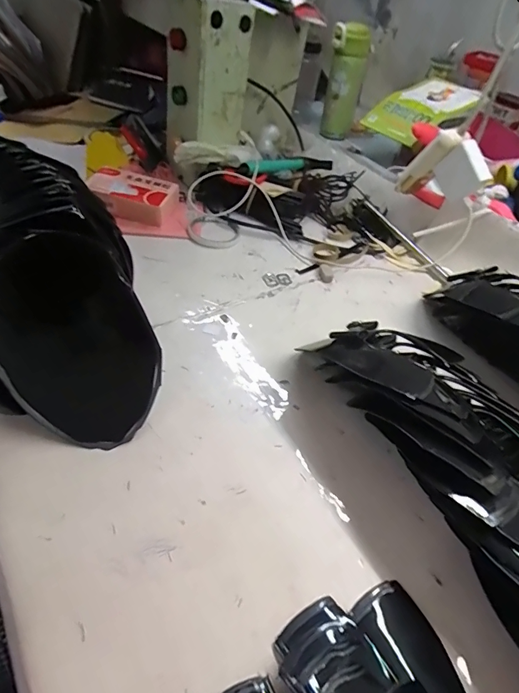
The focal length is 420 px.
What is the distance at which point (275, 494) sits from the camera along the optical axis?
0.397 m

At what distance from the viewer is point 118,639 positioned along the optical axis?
30.6 cm

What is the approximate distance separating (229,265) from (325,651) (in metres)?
0.486

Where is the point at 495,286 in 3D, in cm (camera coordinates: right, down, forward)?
(31.9, -8.1, 56.2)

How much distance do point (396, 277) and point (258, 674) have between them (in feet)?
1.797

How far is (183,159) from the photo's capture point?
26.92 inches

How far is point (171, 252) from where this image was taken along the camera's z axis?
25.74 inches

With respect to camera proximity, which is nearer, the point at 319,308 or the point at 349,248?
the point at 319,308

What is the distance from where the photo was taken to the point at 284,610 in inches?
12.97

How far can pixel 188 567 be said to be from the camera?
0.345 meters

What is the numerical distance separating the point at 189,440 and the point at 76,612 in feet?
0.542

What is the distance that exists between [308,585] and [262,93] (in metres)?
0.849

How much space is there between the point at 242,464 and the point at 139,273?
0.332 metres

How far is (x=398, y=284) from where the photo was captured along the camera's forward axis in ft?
2.138

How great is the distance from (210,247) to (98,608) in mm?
507

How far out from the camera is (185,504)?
379 mm

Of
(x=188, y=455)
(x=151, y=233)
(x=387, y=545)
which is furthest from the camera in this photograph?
(x=151, y=233)

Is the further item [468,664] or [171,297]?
[171,297]

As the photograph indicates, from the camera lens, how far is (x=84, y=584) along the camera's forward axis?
1.058ft

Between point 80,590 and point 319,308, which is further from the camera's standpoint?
point 319,308

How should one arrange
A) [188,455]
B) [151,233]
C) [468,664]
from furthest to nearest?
[151,233] > [188,455] > [468,664]

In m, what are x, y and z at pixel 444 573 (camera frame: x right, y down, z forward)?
(0.160, 0.196, 0.360)

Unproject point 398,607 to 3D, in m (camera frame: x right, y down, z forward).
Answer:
(0.113, 0.211, 0.337)
